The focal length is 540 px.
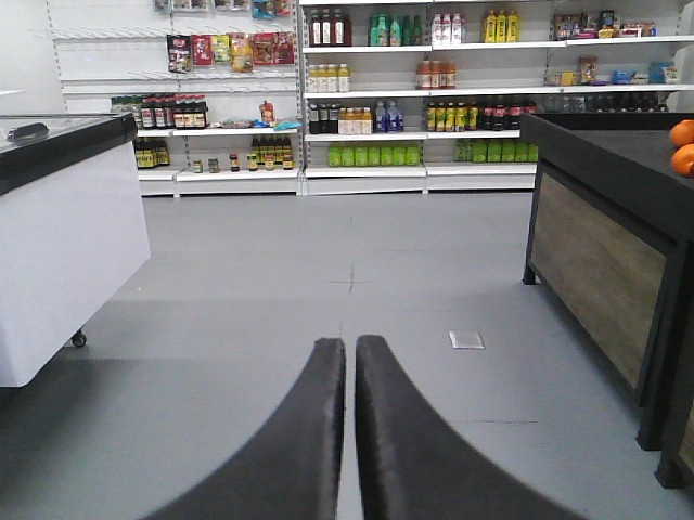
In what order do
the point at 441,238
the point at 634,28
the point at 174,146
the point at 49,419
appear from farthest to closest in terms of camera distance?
the point at 174,146
the point at 634,28
the point at 441,238
the point at 49,419

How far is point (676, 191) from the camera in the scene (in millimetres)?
1140

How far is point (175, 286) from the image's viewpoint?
2.47 m

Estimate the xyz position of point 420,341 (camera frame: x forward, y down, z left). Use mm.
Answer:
(1968, 359, -273)

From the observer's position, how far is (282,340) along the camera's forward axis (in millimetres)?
1997

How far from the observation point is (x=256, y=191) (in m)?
3.92

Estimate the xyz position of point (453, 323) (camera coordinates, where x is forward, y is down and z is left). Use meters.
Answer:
(2.091, 0.310, -0.421)

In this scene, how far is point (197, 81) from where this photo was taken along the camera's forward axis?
157.91 inches

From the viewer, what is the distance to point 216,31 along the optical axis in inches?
153.77

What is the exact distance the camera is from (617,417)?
1.55 metres

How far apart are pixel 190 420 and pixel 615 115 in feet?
6.31

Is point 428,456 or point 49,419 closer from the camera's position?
point 428,456

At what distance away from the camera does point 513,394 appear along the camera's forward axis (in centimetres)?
165.9

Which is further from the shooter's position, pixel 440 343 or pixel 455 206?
pixel 455 206

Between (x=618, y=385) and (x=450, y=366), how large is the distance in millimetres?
513

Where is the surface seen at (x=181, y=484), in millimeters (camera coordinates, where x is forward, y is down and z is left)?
(1350, 601, 408)

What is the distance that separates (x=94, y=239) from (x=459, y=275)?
1597mm

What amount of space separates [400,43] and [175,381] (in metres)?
2.86

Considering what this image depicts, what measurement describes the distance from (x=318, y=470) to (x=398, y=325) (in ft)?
6.71

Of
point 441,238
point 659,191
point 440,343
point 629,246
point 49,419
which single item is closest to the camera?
point 659,191

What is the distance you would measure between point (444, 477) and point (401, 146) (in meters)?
4.00

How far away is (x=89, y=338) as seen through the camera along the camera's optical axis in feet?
6.71

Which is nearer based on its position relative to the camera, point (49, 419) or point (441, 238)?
point (49, 419)
